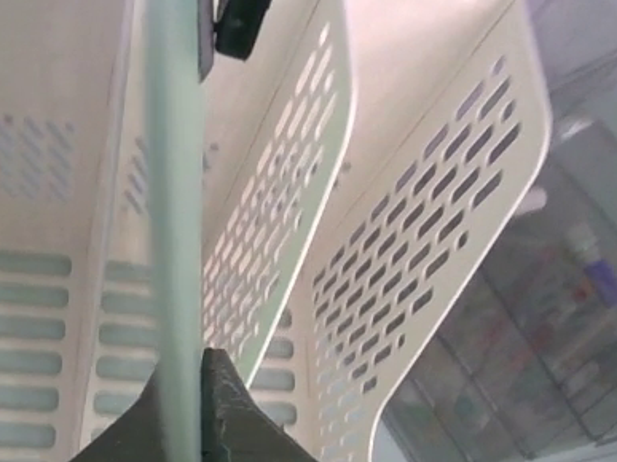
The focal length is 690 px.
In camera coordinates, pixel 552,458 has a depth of 373 millimetres.
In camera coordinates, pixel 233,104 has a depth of 343 millimetres.
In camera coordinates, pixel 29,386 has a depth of 410 millimetres.
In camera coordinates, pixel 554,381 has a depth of 364 millimetres.
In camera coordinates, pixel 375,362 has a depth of 391 millimetres.
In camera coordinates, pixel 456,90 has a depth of 342 millimetres.
